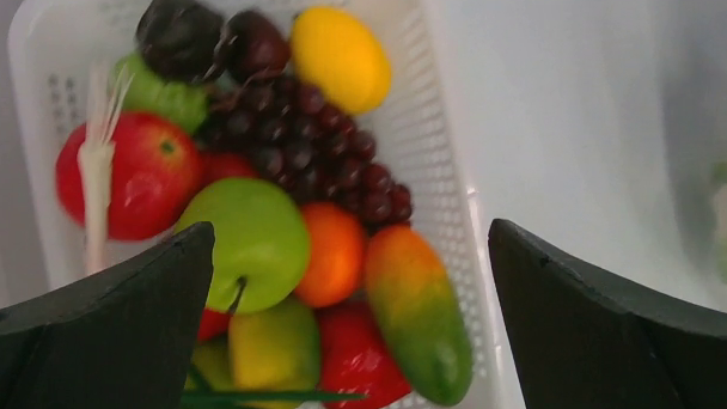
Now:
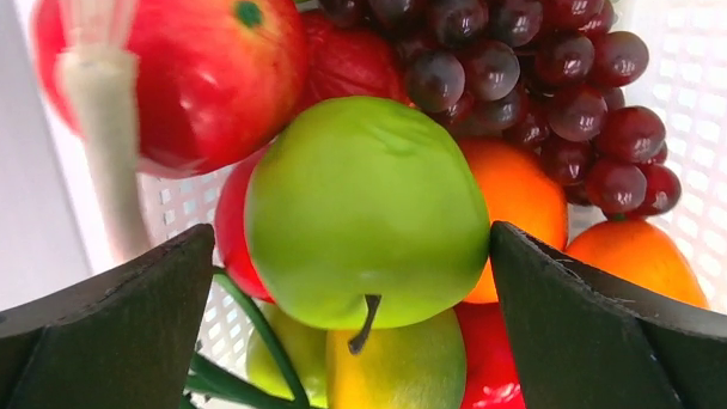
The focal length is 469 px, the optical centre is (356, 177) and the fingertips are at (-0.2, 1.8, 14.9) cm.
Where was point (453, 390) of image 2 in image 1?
[310, 345]
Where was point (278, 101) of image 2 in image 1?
[185, 190]
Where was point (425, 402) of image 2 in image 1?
[291, 351]
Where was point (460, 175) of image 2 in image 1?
[293, 209]
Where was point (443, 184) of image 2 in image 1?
[282, 214]
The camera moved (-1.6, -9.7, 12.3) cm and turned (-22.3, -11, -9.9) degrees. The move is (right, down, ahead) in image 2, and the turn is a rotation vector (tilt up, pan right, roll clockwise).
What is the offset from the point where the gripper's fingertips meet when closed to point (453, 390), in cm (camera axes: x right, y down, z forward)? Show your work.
In image 1: (310, 345)
Lens distortion: small
With the camera's turn undone = (310, 345) rotated by (22.3, 11, 9.9) degrees = (390, 154)
Disparity in y = 154 − 390 = -236 px
Pixels from centre = 154 − 177 = -23 px
Depth = (focal length × move down − pixels from centre × move ahead) / disparity = (469 × (-9.7) − (-23) × 12.3) / (-236) = (-4549.3 − (-282.9)) / (-236) = -4266.4 / (-236) = 18.1 cm
Right of the camera = (x − centre x) × depth / focal length = (453 − 356) × 18.1 / 469 = 3.7 cm
Down from the camera = (y − centre y) × depth / focal length = (390 − 177) × 18.1 / 469 = 8.2 cm
From the fingertips = (right, down, depth) − fingertips = (3.7, 8.2, 18.1) − (-0.2, 1.8, 14.9) = (3.9, 6.4, 3.2) cm
Between the fingers? no
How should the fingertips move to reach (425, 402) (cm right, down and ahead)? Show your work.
In image 1: (291, 351)
Lens distortion: small
With the camera's turn undone = (291, 351) rotated by (22.3, 11, 9.9) degrees = (372, 156)
Disparity in y = 156 − 402 = -246 px
Pixels from centre = 156 − 177 = -21 px
Depth = (focal length × move down − pixels from centre × move ahead) / disparity = (469 × (-9.7) − (-21) × 12.3) / (-246) = (-4549.3 − (-258.3)) / (-246) = -4291 / (-246) = 17.4 cm
Right of the camera = (x − centre x) × depth / focal length = (425 − 356) × 17.4 / 469 = 2.6 cm
Down from the camera = (y − centre y) × depth / focal length = (402 − 177) × 17.4 / 469 = 8.3 cm
From the fingertips = (right, down, depth) − fingertips = (2.6, 8.3, 17.4) − (-0.2, 1.8, 14.9) = (2.8, 6.5, 2.5) cm
Between the fingers? no
